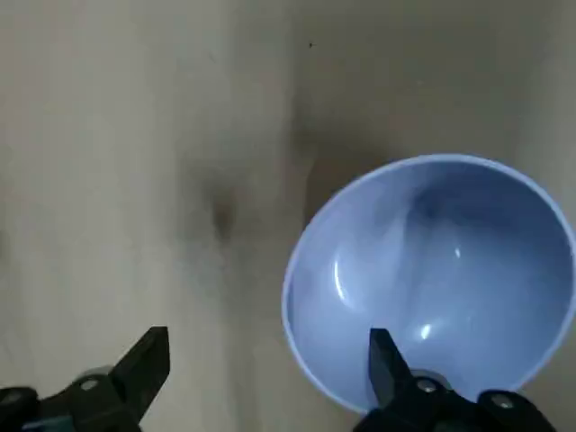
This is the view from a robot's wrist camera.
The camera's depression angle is 75 degrees.
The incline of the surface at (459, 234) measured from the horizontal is 22 degrees.
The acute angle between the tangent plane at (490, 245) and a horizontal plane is 53 degrees.
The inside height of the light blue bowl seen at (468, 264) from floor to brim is 0.045 m.
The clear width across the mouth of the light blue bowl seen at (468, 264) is 0.129 m.
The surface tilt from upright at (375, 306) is 81 degrees.
